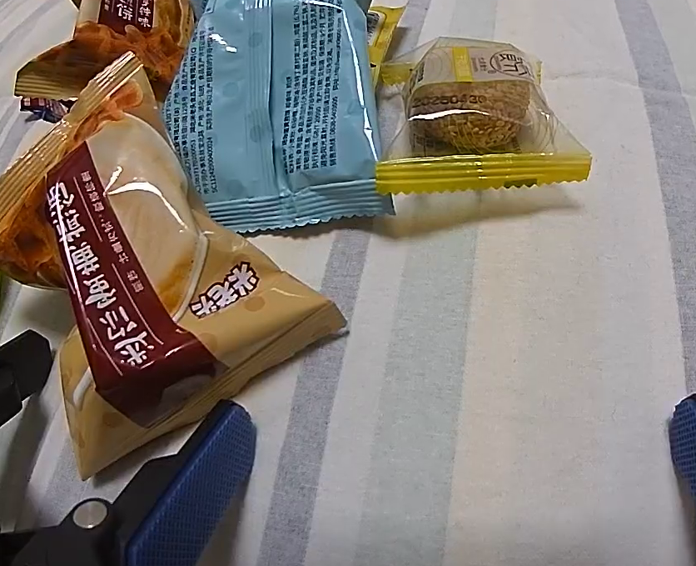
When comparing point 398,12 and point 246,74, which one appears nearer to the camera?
point 246,74

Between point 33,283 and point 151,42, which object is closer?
point 33,283

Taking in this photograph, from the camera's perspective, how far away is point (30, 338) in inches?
5.40

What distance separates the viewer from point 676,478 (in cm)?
9.0

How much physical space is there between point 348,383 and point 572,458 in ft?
0.177

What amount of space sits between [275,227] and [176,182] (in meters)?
0.034

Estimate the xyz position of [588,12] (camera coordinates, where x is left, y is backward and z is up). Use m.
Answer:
(-0.102, -0.188, 0.122)

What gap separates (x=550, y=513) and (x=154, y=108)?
0.147 metres

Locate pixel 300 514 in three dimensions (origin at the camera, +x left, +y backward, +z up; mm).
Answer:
(12, -105, -51)

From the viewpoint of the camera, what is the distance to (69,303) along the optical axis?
0.153m

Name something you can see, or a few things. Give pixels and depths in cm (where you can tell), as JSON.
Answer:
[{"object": "yellow-edged round cake", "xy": [473, 108], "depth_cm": 12.9}, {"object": "maroon band", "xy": [148, 292]}, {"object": "light blue packet", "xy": [281, 83], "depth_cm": 14.6}]

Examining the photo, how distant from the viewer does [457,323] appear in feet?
0.401

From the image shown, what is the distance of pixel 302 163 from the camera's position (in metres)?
0.141

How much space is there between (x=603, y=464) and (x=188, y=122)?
5.76 inches

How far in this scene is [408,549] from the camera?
3.80 inches

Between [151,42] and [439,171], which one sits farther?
[151,42]

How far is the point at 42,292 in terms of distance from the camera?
0.520ft

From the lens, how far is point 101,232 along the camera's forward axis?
11.5cm
